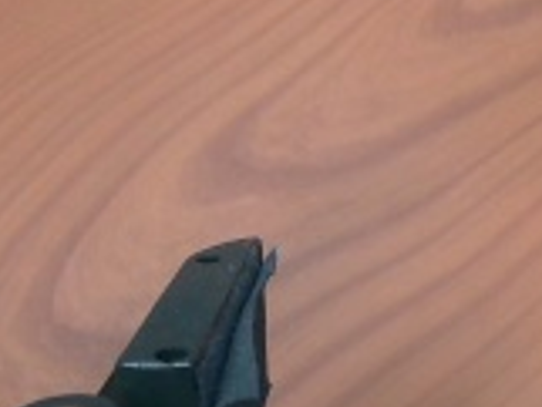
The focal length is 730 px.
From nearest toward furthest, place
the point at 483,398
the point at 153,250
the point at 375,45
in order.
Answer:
1. the point at 483,398
2. the point at 153,250
3. the point at 375,45

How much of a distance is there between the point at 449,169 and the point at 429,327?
0.04 metres

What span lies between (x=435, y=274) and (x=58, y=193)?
8.8 cm

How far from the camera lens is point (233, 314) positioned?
86 mm

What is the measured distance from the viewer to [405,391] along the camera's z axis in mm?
148

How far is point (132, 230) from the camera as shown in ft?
0.56

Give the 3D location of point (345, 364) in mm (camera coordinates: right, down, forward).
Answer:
(16, 34, 152)

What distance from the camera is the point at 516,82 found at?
0.593 ft

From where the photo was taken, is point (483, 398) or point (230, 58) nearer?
point (483, 398)

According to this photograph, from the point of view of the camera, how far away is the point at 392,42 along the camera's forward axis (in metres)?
0.19

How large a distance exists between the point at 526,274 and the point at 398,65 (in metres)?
0.06

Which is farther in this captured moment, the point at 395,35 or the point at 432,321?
the point at 395,35

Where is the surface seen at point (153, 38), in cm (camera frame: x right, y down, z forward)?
(-2.9, -4.1, 19.4)

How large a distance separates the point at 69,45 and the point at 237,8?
43 mm

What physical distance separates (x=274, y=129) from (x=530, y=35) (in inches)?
2.82

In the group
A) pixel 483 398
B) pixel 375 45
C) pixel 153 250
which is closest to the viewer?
pixel 483 398

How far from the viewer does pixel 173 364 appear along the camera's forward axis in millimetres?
74

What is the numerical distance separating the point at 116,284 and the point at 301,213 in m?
0.04

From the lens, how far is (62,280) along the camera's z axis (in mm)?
166

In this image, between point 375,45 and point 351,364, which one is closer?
point 351,364

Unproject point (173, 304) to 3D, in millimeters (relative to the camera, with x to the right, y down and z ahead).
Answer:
(-11, 12, 87)

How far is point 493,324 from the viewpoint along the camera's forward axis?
0.504ft

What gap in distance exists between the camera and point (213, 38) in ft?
0.63
